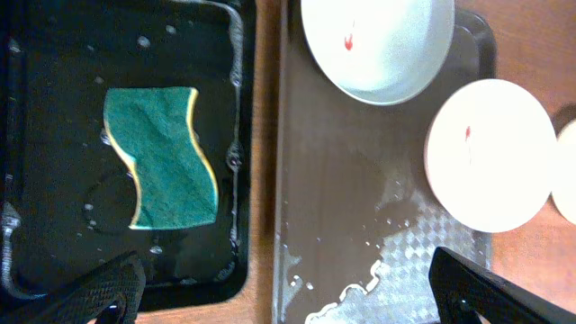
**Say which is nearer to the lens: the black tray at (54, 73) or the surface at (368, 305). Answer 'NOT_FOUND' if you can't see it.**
the black tray at (54, 73)

